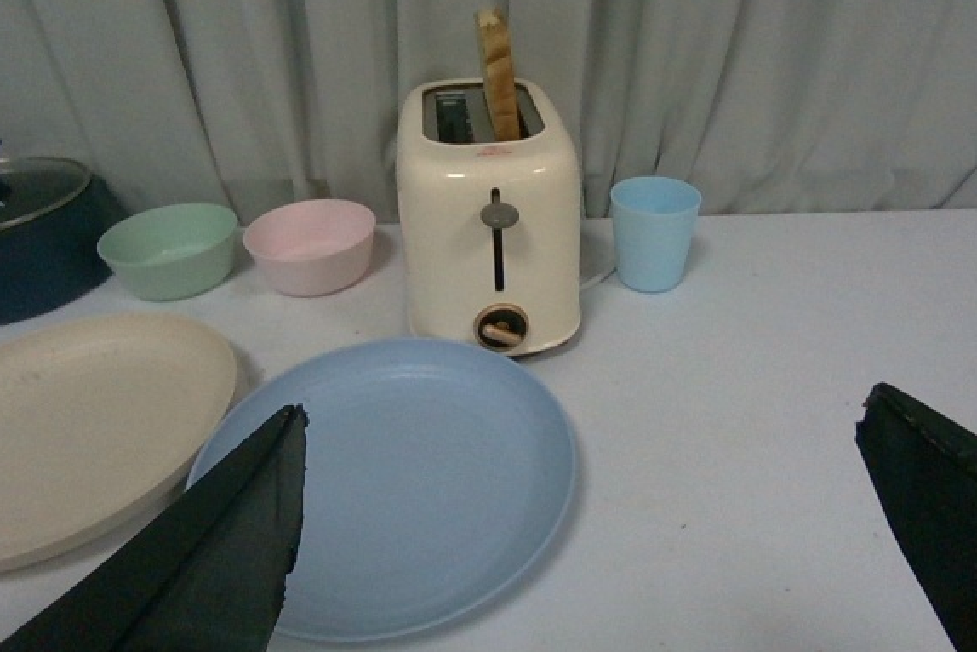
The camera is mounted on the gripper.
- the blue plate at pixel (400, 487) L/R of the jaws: Left
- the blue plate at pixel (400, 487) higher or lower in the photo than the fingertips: Lower
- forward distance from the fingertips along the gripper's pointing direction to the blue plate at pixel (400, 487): 20.0 centimetres
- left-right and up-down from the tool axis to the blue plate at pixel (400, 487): Left 6.7 centimetres / down 24.7 centimetres
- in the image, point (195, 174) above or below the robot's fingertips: Above
